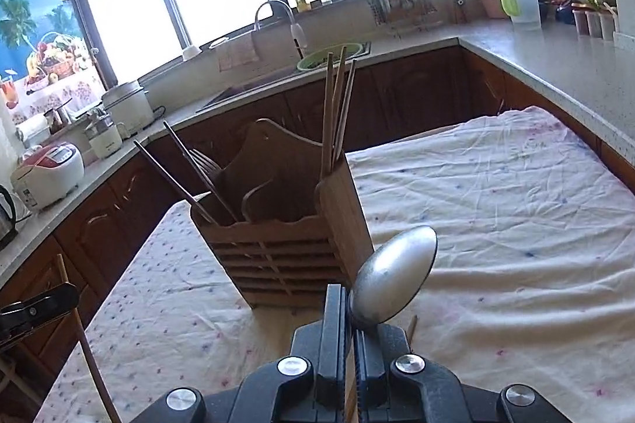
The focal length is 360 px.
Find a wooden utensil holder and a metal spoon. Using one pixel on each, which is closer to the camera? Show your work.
Wooden utensil holder: at (279, 263), depth ≈ 32.6 cm
Metal spoon: at (393, 276), depth ≈ 9.9 cm
Compare the depths: 9.9 < 32.6
Answer: metal spoon
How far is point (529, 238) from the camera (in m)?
0.340
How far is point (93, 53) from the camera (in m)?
1.897
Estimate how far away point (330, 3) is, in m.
1.640
